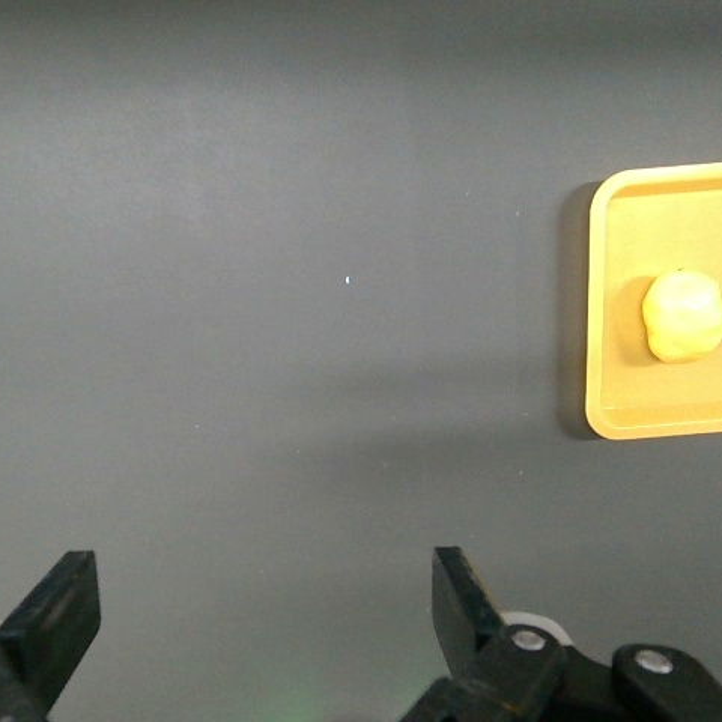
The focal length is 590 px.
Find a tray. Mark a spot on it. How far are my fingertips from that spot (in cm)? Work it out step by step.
Where the fingertips would meet: at (267, 587), depth ≈ 16.4 cm
Tray: at (709, 218), depth ≈ 56.8 cm
Forward = object depth - fingertip depth = 56.8 - 16.4 = 40.4 cm
Right of the fingertips ≈ 40.8 cm
Down from the fingertips ≈ -20.8 cm
Total distance = √(forward² + right² + down²) = √(40.4² + 40.8² + (-20.8)²) = 61.1 cm
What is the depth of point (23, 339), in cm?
59.9
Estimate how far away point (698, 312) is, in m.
0.545
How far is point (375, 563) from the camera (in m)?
0.655
